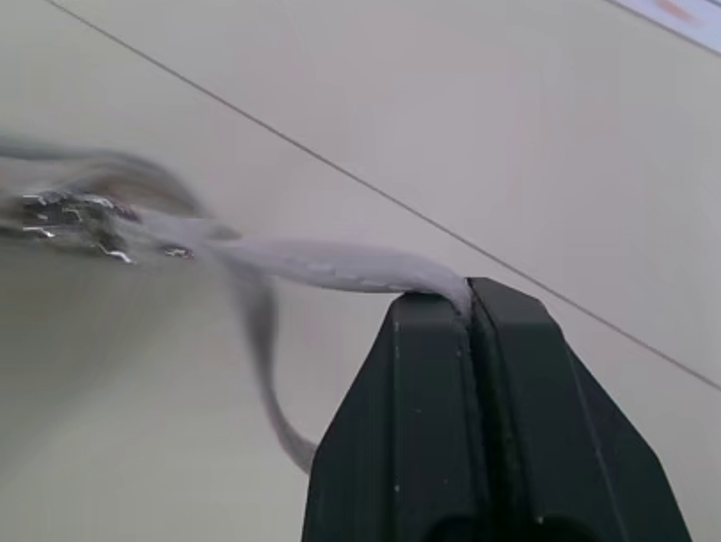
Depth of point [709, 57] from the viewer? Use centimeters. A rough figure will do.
around 41 centimeters
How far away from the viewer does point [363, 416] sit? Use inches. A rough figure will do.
around 3 inches
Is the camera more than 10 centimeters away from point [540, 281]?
yes
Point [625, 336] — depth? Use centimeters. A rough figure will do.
around 27 centimeters
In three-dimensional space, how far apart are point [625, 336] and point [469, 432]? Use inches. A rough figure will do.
around 9 inches
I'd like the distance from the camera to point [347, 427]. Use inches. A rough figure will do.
around 3 inches
